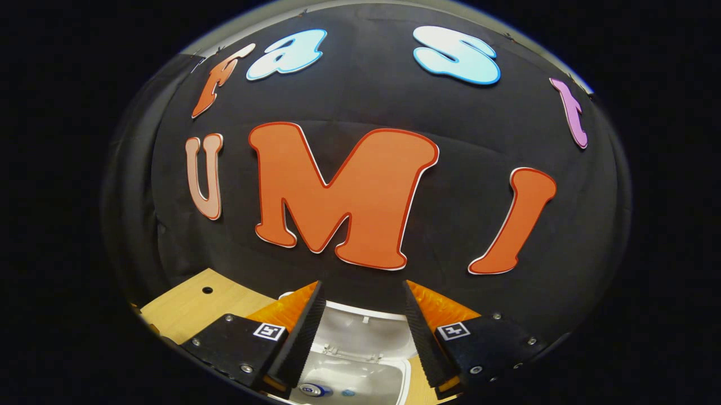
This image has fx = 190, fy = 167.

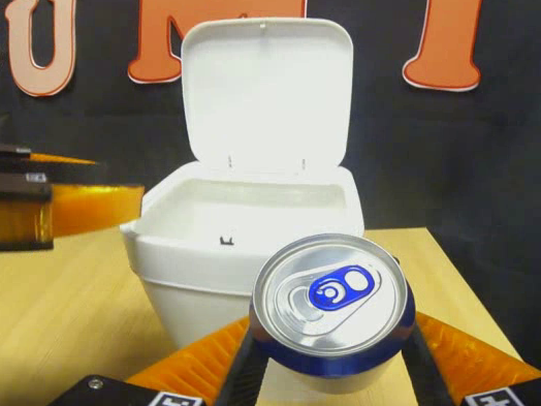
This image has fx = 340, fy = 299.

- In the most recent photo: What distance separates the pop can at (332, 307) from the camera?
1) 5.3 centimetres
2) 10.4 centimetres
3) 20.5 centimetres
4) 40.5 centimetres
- 2
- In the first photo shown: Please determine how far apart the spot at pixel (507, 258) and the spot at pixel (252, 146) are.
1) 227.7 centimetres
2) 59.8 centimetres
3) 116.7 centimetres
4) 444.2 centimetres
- 2
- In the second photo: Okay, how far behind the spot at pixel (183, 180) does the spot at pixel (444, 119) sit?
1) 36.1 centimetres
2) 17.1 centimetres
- 2
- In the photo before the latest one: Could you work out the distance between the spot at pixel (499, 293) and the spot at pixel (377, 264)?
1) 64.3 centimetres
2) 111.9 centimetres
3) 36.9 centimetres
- 3
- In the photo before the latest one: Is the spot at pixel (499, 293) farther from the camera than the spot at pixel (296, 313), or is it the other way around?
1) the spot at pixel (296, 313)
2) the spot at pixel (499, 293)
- 2
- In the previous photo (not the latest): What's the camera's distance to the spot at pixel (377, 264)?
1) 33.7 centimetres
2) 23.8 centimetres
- 1
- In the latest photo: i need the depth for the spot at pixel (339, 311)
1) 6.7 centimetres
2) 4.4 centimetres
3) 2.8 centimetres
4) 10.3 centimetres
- 4
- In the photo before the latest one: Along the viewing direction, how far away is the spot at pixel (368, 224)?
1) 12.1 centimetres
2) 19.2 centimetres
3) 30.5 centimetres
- 3
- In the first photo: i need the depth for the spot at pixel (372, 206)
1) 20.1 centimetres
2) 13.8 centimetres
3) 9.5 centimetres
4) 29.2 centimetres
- 4
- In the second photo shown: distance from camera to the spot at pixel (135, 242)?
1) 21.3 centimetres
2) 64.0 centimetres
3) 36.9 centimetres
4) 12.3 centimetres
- 1
